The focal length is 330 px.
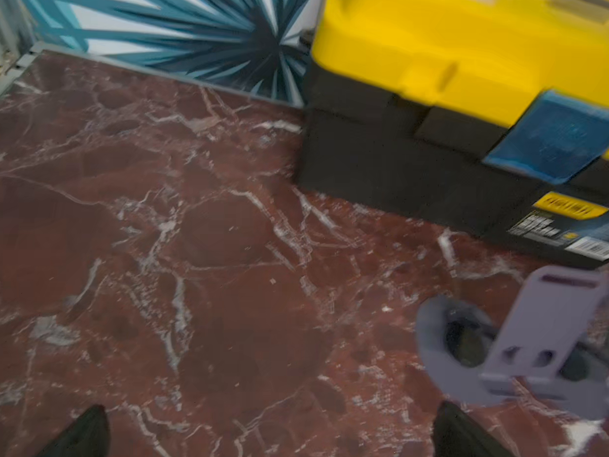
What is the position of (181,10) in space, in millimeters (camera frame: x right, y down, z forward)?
(-140, -229, 360)

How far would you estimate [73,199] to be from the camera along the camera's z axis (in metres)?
0.27

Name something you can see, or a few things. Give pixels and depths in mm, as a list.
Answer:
- lilac stand (535, 339): 235 mm

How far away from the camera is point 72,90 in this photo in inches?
13.02

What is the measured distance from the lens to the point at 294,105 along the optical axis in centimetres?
44.4

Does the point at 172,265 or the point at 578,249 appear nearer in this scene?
the point at 172,265

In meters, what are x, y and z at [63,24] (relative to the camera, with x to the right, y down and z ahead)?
(-0.290, -0.229, 0.369)

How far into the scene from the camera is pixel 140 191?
28.8 centimetres

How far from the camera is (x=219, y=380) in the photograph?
0.23 m

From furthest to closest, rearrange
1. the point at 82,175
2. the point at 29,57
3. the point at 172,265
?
1. the point at 29,57
2. the point at 82,175
3. the point at 172,265

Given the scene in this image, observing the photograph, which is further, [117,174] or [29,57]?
[29,57]

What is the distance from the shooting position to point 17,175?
263 mm

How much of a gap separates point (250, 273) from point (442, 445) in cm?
20.2

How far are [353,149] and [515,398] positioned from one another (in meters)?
0.23

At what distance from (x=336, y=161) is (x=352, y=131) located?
0.04 meters

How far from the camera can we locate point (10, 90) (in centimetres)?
30.8

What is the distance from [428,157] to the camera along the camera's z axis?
28.4cm

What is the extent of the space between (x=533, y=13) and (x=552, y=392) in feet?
0.89
